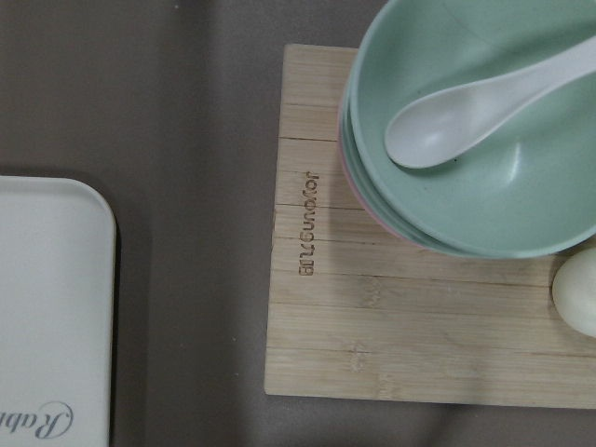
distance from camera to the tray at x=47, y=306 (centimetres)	30.1
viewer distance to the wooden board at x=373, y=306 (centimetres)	29.8
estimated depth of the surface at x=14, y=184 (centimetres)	29.7
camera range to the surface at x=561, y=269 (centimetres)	29.3
